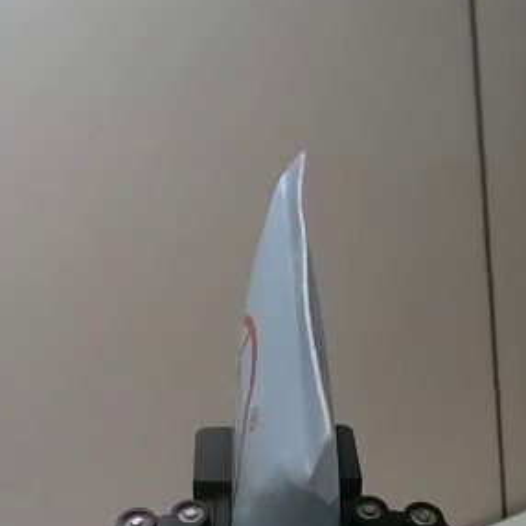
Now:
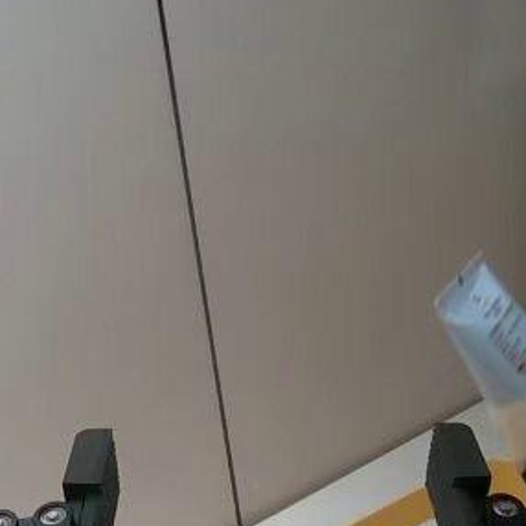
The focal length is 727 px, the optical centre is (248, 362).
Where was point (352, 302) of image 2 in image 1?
out of view
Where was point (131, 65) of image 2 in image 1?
[442, 81]
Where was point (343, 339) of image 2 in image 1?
out of view
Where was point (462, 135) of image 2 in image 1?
out of view
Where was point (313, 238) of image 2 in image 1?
out of view
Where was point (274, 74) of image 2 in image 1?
out of view
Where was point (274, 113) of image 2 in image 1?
out of view
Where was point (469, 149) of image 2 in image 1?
out of view
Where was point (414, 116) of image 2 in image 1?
out of view
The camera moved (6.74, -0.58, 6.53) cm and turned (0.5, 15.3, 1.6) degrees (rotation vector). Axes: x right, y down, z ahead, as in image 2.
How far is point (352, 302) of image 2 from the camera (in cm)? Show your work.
Match in image 1: out of view, so can't triangulate
Estimated depth: about 65.9 cm
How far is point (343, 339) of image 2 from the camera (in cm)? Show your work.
Match in image 1: out of view, so can't triangulate
Estimated depth: about 67.2 cm
